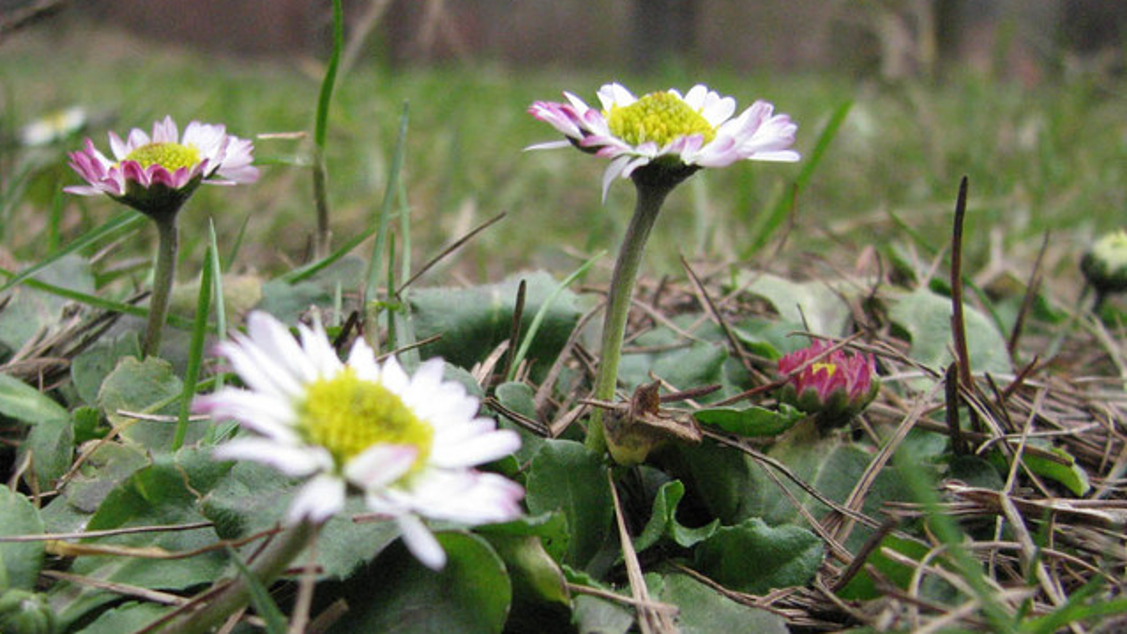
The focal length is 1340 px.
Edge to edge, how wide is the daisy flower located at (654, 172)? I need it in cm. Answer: Around 2.3 centimetres.
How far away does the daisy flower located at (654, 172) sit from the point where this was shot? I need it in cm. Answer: Around 11.8 centimetres.
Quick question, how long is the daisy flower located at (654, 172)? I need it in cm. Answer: Around 3.3 centimetres.
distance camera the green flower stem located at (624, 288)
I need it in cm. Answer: Around 12.4 centimetres.
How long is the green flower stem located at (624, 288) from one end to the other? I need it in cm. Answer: Around 2.7 centimetres.
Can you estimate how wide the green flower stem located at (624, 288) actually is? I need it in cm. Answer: Around 0.2 centimetres.
